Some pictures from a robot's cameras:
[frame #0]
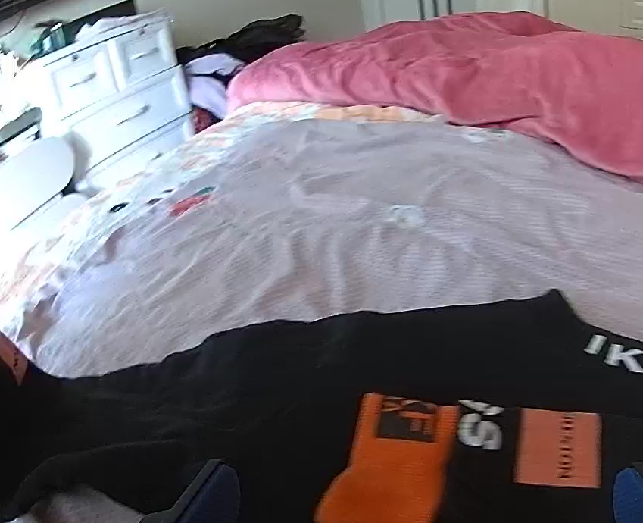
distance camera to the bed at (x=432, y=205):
410 millimeters
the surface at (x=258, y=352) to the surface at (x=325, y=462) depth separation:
73 millimeters
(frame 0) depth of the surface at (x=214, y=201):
525 millimeters
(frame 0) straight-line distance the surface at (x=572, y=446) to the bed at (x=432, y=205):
263 millimeters
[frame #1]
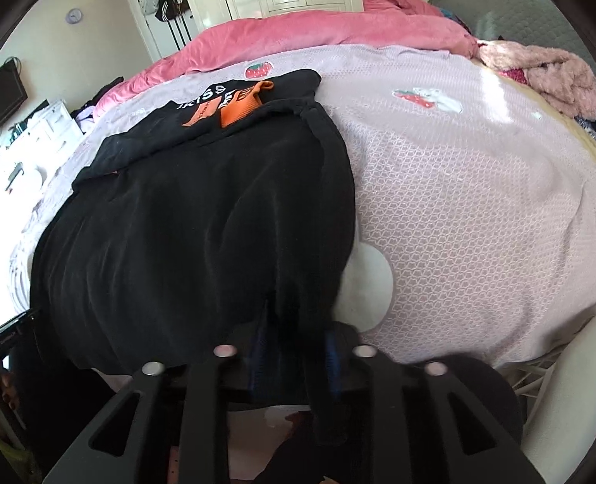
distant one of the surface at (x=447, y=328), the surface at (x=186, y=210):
the surface at (x=186, y=210)
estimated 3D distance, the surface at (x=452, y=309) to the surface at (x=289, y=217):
102 millimeters
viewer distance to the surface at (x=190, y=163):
190 millimeters
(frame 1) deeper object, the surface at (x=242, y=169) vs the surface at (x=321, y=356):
the surface at (x=242, y=169)
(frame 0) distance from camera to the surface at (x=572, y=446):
189 millimeters
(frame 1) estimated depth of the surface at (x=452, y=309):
103 millimeters
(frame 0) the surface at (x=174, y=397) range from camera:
279 millimeters
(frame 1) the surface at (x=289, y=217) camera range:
125 millimeters
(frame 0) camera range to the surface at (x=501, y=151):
470 millimeters
